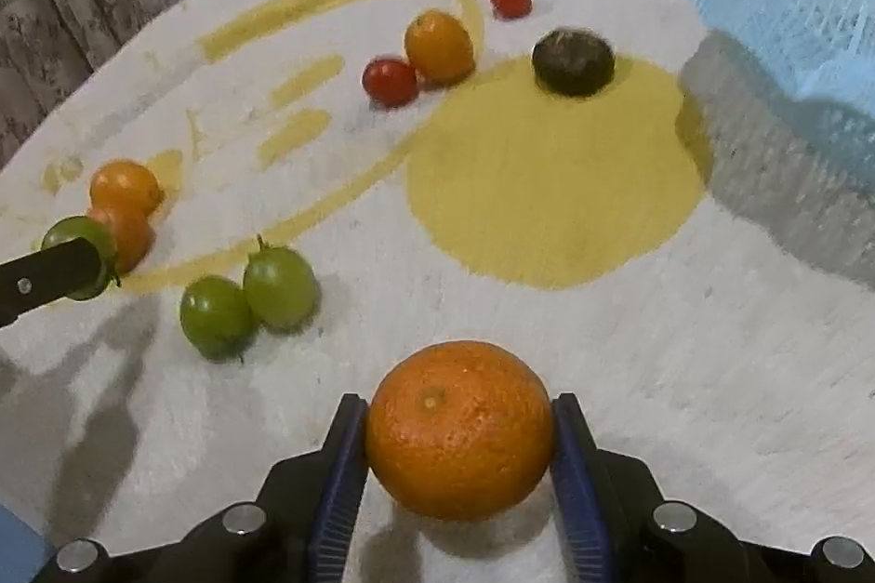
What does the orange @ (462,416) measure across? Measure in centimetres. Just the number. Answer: 3.6
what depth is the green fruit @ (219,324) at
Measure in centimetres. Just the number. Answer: 19.9
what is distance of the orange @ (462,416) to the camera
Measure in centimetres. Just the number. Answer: 10.2
